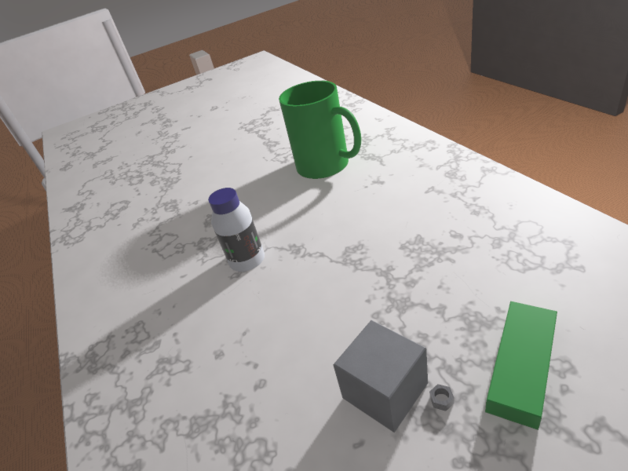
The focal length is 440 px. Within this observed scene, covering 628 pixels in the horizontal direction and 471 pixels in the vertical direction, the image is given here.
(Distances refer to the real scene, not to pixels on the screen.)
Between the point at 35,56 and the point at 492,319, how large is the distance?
4.739ft

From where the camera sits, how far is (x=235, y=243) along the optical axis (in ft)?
1.558

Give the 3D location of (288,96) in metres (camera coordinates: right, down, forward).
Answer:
(-0.035, -0.190, 0.606)

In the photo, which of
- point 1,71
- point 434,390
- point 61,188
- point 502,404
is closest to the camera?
point 502,404

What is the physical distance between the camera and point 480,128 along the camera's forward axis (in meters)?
2.042

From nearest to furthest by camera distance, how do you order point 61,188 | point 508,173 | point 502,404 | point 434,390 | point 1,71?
point 502,404, point 434,390, point 508,173, point 61,188, point 1,71

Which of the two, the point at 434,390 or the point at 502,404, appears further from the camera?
the point at 434,390

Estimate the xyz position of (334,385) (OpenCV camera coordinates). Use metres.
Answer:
(0.017, 0.126, 0.371)

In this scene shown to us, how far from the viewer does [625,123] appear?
1.851m

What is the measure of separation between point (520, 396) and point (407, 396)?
79 mm

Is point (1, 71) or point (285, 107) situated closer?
point (285, 107)

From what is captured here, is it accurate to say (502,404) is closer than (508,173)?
Yes

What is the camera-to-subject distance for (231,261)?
19.57 inches

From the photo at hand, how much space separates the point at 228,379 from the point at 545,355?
0.262m

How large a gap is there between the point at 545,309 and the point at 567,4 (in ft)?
6.647

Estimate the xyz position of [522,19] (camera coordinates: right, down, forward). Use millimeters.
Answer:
(982, -1019, 2085)

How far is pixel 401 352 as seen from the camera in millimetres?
326

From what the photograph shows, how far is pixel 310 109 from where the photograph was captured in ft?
1.819

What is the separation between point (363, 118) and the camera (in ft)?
2.406

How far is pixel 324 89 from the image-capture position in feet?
1.990

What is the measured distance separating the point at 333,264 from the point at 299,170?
19.8 centimetres

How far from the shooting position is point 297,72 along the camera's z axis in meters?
0.961

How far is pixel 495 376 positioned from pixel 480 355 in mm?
37
